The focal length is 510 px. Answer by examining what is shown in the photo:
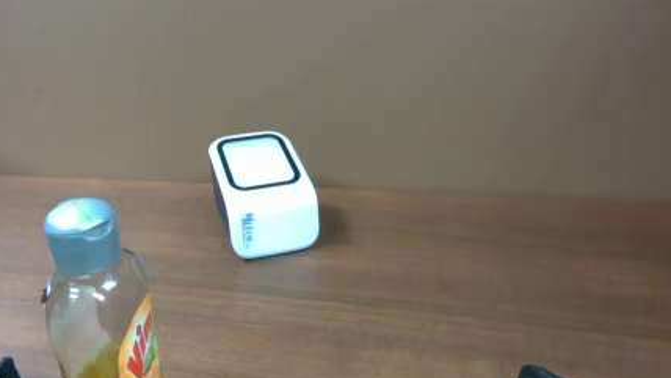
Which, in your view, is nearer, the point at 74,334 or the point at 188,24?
the point at 74,334

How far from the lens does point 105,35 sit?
579 millimetres

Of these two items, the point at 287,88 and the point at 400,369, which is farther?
the point at 287,88

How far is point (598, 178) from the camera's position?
607 mm

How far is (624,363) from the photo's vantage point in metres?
0.375

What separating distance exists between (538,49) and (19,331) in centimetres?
55.4

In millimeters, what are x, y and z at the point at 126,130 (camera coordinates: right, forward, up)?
(-271, 630, 75)

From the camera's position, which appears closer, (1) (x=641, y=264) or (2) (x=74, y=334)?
(2) (x=74, y=334)

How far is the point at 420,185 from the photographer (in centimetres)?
62.9

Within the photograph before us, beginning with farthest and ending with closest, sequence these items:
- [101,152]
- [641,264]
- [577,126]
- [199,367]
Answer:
[101,152], [577,126], [641,264], [199,367]

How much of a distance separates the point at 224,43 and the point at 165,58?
77mm

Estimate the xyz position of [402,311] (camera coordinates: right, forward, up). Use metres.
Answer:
(0.053, 0.421, -0.100)

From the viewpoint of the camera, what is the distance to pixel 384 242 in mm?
522

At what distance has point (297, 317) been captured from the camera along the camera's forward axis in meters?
0.408

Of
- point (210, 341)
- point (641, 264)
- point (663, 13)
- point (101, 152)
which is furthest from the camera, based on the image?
point (101, 152)

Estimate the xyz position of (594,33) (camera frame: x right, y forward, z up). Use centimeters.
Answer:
(25.3, 54.2, 15.3)

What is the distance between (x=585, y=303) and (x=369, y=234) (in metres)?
0.199

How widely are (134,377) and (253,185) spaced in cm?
27.6

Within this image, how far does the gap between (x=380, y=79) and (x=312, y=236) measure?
0.197 meters

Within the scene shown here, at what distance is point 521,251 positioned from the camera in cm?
50.8

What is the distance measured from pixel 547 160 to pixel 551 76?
9.5 centimetres

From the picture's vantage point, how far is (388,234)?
1.758 feet

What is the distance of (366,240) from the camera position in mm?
525
